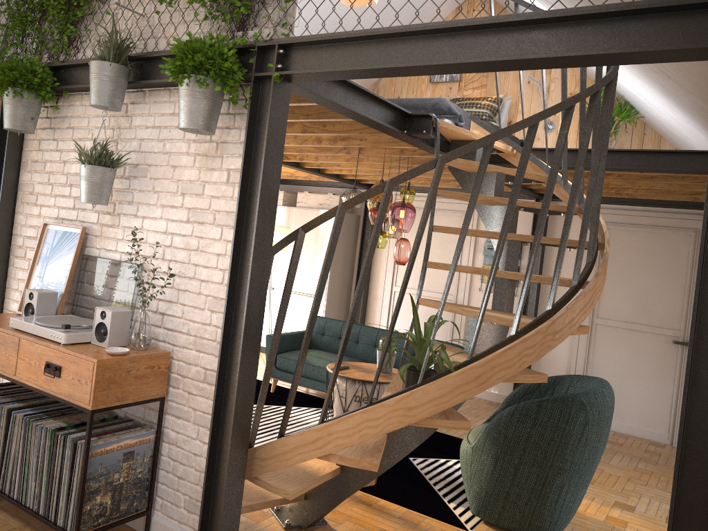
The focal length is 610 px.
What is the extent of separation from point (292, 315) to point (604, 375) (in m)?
3.80

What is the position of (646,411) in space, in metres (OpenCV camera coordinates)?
(2.97, 1.75, 6.21)

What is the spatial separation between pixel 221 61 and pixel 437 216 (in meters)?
5.09

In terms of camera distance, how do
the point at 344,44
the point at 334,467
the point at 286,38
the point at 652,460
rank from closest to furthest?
the point at 344,44 → the point at 286,38 → the point at 334,467 → the point at 652,460

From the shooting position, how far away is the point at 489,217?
4101 mm

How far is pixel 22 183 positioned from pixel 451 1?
5.43 meters

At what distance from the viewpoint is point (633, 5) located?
2.05 m

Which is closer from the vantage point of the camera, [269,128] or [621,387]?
[269,128]

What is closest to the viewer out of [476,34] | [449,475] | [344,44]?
[476,34]

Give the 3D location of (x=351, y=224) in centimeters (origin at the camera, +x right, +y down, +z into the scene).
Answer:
(-3, -20, 804)

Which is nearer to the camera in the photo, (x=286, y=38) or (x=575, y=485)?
(x=286, y=38)

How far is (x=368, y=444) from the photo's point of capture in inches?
118

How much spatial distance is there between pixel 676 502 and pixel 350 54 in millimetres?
2051

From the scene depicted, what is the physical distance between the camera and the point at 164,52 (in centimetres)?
322

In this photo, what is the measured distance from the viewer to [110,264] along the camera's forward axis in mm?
3480

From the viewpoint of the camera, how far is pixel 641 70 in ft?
13.0

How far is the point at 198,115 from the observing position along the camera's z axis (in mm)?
2855

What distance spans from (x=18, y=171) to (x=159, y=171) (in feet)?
4.58

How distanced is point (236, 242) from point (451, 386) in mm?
1189

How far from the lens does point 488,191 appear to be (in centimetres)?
414

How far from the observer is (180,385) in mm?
3133

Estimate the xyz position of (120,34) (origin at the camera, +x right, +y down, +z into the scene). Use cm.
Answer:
(-125, -110, 329)

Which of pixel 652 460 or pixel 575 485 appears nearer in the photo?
pixel 575 485
